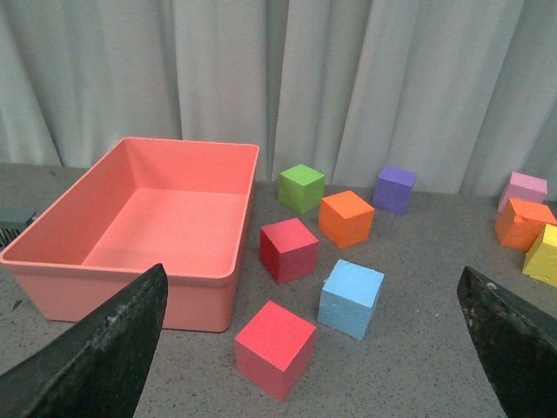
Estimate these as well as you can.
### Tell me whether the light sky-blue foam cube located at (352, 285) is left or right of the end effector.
Right

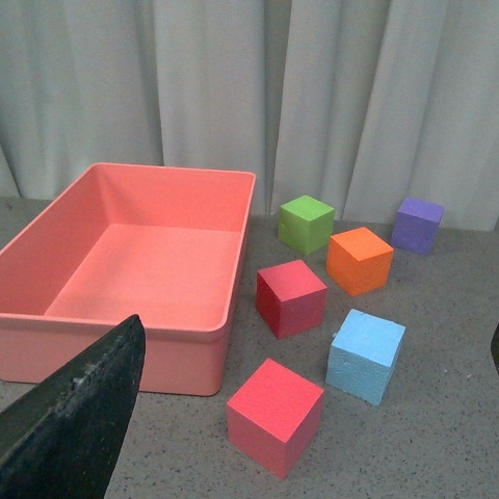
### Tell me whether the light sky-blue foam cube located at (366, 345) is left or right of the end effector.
Right

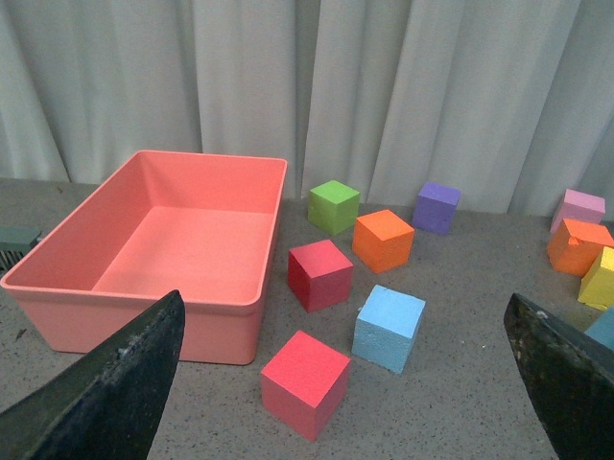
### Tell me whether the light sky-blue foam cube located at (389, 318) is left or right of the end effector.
Right

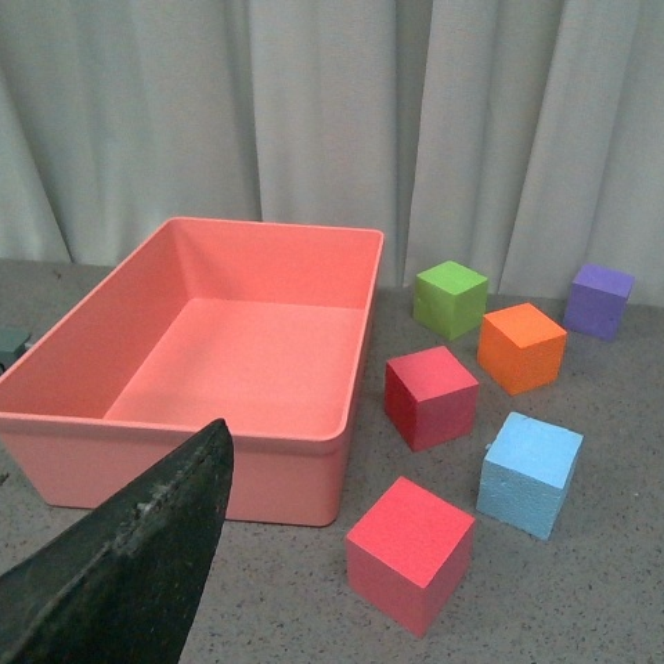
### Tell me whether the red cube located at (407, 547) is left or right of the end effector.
Left

